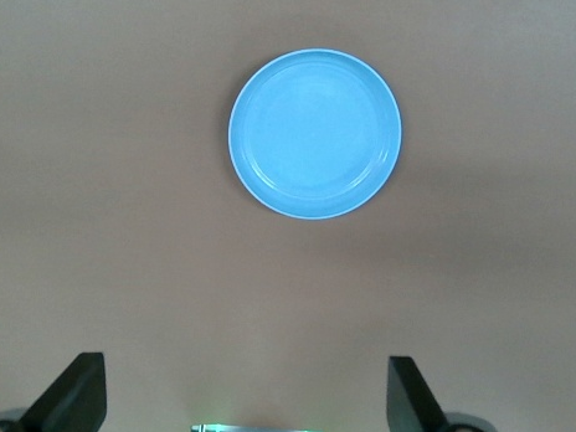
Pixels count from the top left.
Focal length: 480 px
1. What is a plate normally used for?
Serving or holding food.
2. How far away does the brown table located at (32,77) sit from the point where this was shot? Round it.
0.54 meters
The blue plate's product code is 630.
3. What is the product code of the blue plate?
The blue plate's product code is 630.
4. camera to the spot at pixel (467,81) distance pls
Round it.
0.56 meters
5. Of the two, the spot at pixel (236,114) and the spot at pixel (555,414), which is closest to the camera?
the spot at pixel (236,114)
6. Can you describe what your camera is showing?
A round blue plate sits on a plain greyish-brown surface, with the two dark fingers of my gripper at the bottom corners and a thin shiny greenish edge of something between them.
